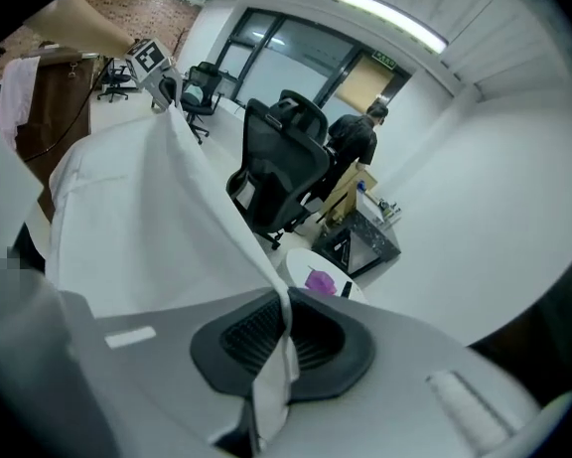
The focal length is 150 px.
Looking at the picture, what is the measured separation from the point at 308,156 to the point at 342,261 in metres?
1.092

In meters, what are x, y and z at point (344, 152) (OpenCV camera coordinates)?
(0.541, -0.702, 1.223)

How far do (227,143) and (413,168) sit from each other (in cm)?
262.8

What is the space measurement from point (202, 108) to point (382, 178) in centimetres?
266.7

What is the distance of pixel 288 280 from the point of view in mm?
848

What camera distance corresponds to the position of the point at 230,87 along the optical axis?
219.0 cm

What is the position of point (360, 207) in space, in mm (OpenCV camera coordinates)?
(563, -157, 1041)

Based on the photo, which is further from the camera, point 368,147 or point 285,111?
point 368,147

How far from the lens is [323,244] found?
1.230 meters

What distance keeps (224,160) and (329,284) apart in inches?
80.09

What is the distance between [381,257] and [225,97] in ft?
12.364

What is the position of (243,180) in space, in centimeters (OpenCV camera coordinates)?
(-24.6, -27.9, 81.9)

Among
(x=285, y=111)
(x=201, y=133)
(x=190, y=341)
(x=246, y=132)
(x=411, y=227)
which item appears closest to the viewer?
(x=190, y=341)

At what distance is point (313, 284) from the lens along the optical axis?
2.755 feet

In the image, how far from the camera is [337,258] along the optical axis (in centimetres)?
132.0

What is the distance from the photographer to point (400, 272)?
844mm

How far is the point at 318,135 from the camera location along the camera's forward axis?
52.6cm

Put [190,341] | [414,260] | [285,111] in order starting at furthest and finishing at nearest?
[414,260]
[285,111]
[190,341]

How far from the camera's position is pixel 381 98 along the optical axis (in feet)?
4.902

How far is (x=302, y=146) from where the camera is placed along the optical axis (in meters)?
0.503

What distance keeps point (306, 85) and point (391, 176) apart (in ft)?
6.507

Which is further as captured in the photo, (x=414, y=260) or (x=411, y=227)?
(x=411, y=227)
